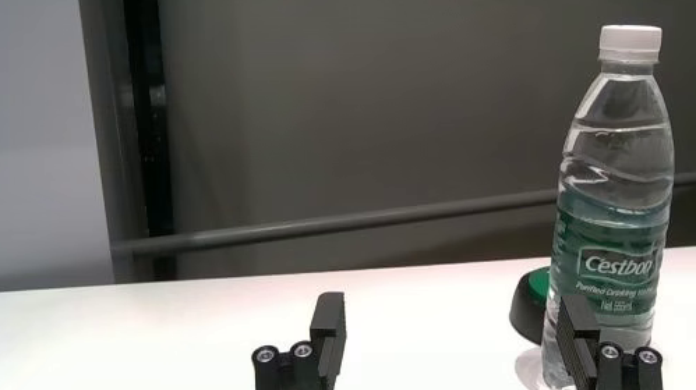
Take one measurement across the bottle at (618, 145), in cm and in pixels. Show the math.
Physical size ≈ 16.7 cm
Edge pixels: (600, 327), (631, 26)
Size in the image = √((631 − 600)² + (327 − 26)²) = 303 px
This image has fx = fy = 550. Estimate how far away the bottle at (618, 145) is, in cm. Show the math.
Distance from the camera = focal length × physical size ÷ size in the image = 550 × 16.7 ÷ 303 = 30.3 cm
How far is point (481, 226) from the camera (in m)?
1.085
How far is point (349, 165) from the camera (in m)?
0.944
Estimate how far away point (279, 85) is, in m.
0.869
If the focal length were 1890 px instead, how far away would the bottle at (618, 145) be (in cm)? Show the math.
Distance from the camera = focal length × physical size ÷ size in the image = 1890 × 16.7 ÷ 303 = 104.2 cm
